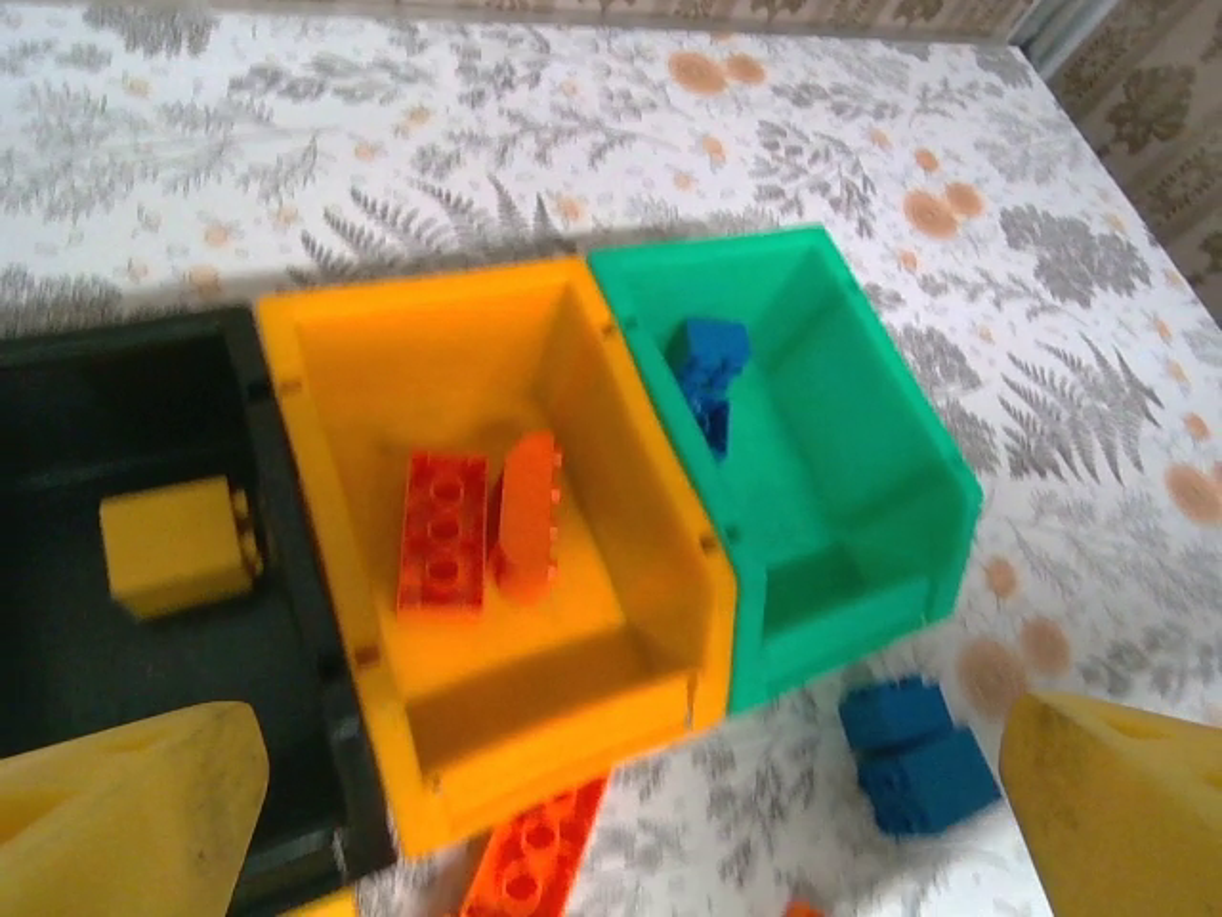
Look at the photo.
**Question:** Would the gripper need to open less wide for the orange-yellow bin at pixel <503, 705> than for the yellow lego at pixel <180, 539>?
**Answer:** No.

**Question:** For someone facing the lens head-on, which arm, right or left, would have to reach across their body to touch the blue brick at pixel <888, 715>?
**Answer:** Right.

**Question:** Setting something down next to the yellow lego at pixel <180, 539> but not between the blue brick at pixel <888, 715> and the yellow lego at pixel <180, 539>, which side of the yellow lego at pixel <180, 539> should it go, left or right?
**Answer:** Left.

